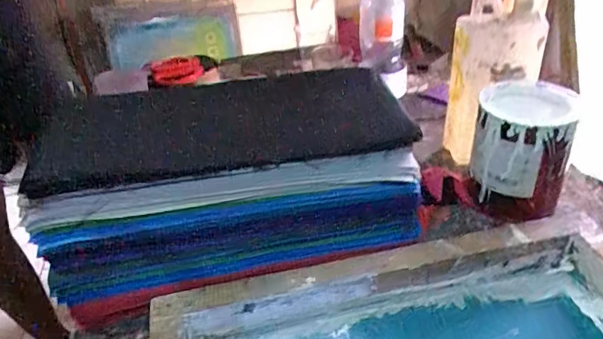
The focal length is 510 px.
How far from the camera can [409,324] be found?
494mm

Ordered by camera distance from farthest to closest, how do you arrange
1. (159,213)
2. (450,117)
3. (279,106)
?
(450,117)
(279,106)
(159,213)

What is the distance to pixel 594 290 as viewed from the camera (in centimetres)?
49.4

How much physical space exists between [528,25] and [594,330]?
13.47 inches

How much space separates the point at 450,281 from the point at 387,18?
0.468 meters

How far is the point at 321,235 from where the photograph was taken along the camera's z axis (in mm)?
515

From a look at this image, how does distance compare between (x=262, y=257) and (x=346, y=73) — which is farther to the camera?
(x=346, y=73)

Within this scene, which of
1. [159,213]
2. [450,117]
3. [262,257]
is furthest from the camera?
[450,117]

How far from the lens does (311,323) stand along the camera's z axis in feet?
1.626

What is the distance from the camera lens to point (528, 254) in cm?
52.3

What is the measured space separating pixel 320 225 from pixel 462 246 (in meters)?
0.145

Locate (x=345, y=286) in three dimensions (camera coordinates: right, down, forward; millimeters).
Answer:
(43, 113, 495)

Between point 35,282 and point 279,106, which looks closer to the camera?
point 35,282

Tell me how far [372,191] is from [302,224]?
2.98 inches

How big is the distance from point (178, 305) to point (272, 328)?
0.299 feet

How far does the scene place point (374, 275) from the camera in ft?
1.637

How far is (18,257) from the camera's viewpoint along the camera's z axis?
0.472 metres

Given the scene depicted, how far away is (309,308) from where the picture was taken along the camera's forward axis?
0.495 m

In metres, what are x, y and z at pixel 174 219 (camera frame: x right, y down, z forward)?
(-0.117, 0.046, 0.471)

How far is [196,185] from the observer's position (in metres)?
0.469

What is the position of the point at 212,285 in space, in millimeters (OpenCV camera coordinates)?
(-86, 112, 494)

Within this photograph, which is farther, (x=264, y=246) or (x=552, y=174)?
(x=552, y=174)

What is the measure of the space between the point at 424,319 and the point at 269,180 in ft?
0.669
